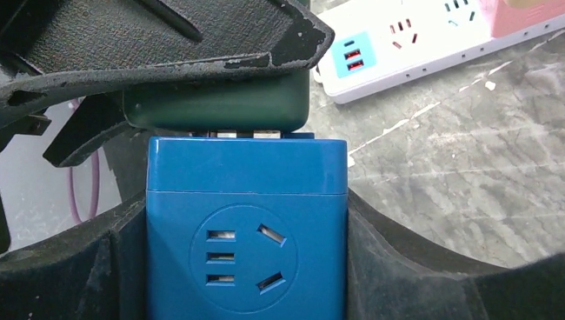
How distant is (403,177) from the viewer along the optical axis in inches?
12.33

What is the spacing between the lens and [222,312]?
108 mm

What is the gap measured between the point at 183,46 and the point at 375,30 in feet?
0.803

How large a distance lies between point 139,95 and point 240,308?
0.221 feet

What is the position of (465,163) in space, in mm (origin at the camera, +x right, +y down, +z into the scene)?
(140, 3, 295)

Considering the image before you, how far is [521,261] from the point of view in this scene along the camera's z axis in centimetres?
27.3

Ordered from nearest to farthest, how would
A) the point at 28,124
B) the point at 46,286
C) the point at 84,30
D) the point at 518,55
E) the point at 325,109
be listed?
the point at 46,286
the point at 84,30
the point at 28,124
the point at 518,55
the point at 325,109

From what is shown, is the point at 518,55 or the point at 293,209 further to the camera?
the point at 518,55

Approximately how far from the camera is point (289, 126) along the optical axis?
0.110 metres

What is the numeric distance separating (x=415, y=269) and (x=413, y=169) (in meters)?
0.255

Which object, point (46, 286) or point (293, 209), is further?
point (293, 209)

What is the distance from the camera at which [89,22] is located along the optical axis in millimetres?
96

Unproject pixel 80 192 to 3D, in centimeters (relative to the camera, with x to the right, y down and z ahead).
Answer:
(-26.1, 4.2, 47.5)

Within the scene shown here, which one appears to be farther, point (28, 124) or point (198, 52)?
point (28, 124)

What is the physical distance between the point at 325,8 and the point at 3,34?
1.031 feet

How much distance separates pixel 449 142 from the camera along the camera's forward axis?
11.88 inches

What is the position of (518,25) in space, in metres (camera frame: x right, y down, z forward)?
(0.159, -0.091, 0.256)

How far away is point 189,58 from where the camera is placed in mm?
98

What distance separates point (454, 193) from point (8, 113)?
0.947 ft

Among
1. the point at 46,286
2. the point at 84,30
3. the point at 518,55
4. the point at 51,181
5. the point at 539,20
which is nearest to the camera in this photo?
the point at 46,286

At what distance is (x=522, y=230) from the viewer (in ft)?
0.901

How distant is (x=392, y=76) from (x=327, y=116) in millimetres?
71

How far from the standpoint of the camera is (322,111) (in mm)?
351
